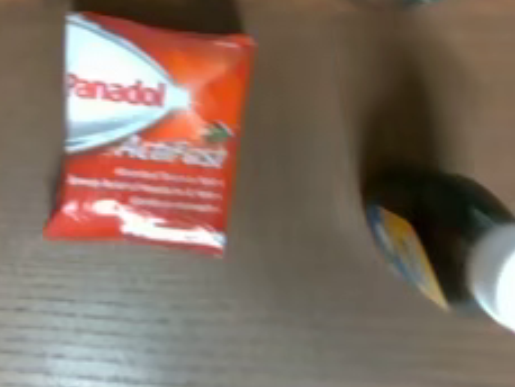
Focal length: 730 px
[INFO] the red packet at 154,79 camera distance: 0.272 m.
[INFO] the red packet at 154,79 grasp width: 0.064 m.
